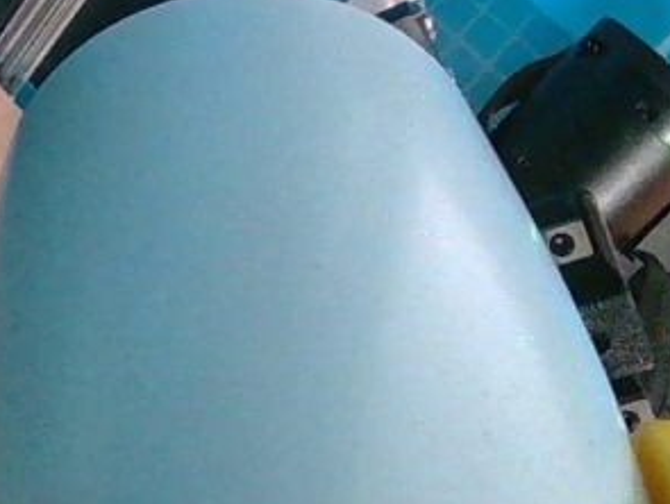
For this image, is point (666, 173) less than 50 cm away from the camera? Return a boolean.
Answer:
True
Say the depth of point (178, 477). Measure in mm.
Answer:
65 mm
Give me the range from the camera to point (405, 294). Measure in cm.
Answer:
7.8 cm
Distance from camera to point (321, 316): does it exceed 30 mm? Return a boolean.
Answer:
True
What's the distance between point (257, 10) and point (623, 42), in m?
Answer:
0.178 m
